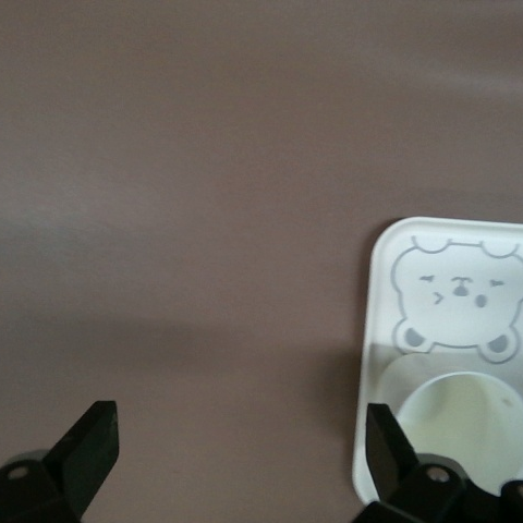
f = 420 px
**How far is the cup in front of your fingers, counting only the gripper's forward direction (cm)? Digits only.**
14.0

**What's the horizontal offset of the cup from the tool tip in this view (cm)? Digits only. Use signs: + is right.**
+15.3

